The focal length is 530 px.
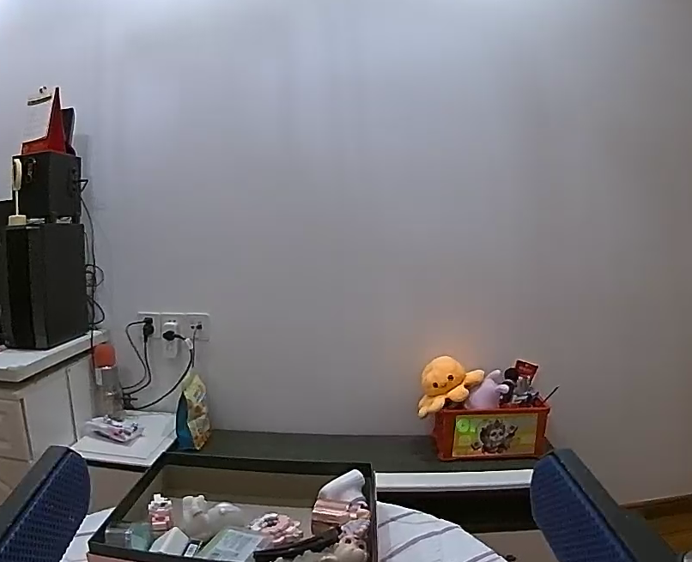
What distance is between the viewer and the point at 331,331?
1614 mm

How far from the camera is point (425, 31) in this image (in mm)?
1546

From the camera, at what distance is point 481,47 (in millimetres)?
1545

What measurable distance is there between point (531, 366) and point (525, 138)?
0.712m

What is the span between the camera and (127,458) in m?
1.293

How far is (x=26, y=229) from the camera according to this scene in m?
1.281

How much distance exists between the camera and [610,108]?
1547 mm

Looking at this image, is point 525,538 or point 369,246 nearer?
point 525,538

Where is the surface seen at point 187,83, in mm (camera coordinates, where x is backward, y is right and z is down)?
(-1572, -500, -642)

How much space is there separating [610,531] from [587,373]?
5.646 feet

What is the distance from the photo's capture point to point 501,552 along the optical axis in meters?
1.257

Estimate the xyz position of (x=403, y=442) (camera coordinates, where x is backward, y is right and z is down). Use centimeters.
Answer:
(-157.1, 18.0, 49.3)

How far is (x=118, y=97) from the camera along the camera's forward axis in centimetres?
157.9

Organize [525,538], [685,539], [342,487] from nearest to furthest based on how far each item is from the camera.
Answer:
[342,487] → [525,538] → [685,539]

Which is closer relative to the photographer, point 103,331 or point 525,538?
point 525,538

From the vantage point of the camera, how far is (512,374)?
1.578 metres

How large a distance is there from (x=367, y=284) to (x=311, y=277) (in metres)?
0.170

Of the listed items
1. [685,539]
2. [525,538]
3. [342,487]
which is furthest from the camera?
[685,539]

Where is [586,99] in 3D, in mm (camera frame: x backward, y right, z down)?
(-1547, 799, -601)

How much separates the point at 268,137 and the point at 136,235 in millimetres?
526

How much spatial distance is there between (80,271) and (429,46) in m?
1.308

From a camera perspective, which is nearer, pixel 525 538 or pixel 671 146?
pixel 525 538

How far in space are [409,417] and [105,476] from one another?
933mm
